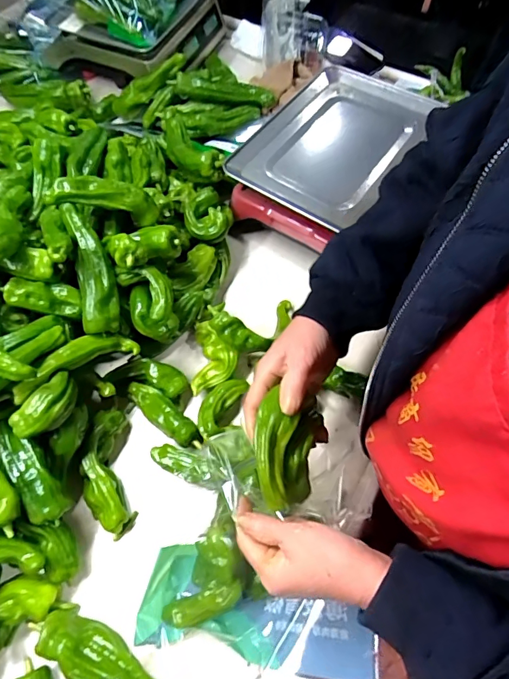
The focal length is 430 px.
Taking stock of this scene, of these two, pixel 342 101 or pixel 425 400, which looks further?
pixel 342 101

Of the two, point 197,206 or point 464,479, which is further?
point 197,206

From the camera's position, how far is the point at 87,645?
0.434 meters

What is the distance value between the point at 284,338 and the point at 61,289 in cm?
29.8

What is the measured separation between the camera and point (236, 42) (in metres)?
0.947

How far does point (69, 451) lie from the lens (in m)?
0.488

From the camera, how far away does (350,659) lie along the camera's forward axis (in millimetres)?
402

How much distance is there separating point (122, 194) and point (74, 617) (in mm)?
484

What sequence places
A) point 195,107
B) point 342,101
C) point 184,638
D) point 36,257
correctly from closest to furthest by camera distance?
point 184,638 → point 36,257 → point 342,101 → point 195,107

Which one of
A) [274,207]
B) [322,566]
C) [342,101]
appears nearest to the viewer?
[322,566]

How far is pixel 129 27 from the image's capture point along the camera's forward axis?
77.4 cm

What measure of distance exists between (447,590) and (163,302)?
39.6 centimetres

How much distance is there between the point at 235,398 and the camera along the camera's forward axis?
21.91 inches

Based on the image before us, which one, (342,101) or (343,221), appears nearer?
(343,221)

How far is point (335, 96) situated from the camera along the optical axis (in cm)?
72.5

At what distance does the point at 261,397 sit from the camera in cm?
41.3

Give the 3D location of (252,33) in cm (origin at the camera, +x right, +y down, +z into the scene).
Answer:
(-0.5, -66.4, 92.7)

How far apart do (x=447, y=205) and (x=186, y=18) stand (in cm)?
79.1

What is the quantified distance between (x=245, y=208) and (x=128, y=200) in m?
0.192

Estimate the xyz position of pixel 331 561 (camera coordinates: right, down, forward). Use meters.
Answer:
(0.063, 0.181, 0.349)

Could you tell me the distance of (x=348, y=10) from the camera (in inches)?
46.19

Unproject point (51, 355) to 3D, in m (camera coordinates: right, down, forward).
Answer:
(-0.231, 0.018, 0.485)

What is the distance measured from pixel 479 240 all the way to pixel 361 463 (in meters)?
0.352
